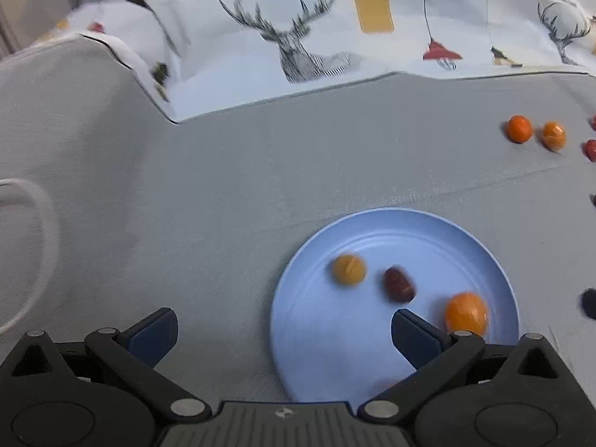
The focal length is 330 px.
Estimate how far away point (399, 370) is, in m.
0.219
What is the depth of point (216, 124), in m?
0.400
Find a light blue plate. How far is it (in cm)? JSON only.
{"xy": [341, 362], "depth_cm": 22.6}
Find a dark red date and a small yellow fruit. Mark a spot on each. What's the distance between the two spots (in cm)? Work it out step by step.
Dark red date: at (399, 284), depth ≈ 24.3 cm
Small yellow fruit: at (348, 270), depth ≈ 25.2 cm
Gap in the image plane ≈ 4.1 cm
Depth gap = 25.2 − 24.3 = 0.9 cm
Total distance = √(gap in the image plane² + depth gap²) = √(4.1² + 0.9²) = 4.2 cm
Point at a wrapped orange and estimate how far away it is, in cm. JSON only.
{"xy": [466, 314], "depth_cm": 21.3}
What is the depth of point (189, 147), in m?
0.375
